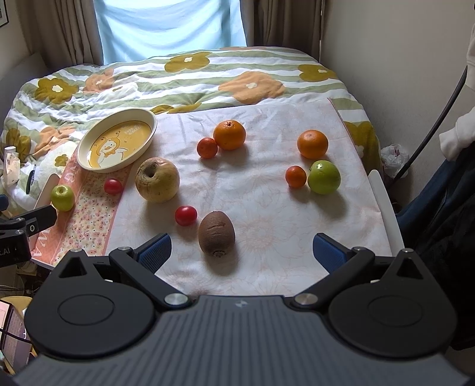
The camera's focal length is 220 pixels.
Input: If the arm must approach the small green apple at pixel (62, 197) from the side without crossing over the large yellowish apple at pixel (157, 179) in the image, should it come from the left or right?
Output: left
Input: If this camera image were flipped horizontally twice, which side of the red tomato at pixel (185, 215) would the small green apple at pixel (62, 197) be on: right or left?
Output: left
Input: If you read the photo like a line of English text, does the large yellowish apple at pixel (157, 179) come after or before the middle?
Output: before
Input: The empty cream plate at pixel (150, 117) gets reached by a sideways scan starting at the image centre if the scan goes which way, left or right?
Output: left
